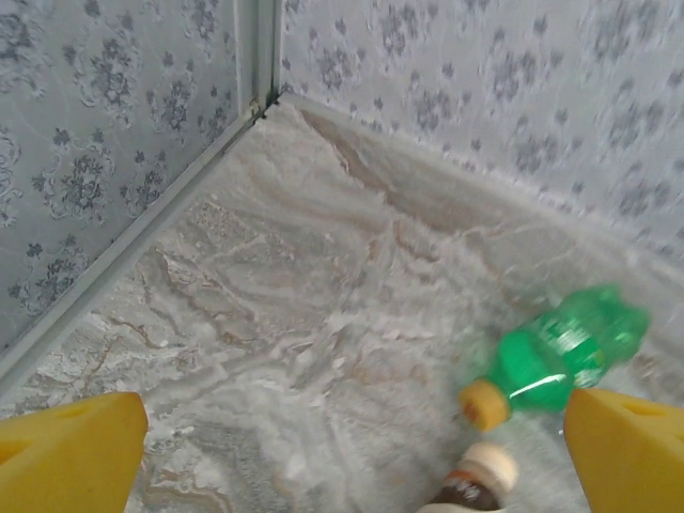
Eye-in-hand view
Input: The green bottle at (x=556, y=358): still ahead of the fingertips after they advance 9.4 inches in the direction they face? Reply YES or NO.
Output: NO
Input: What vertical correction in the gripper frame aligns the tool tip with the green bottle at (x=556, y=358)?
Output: 4.2 inches down
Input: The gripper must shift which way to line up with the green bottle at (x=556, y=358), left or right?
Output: right
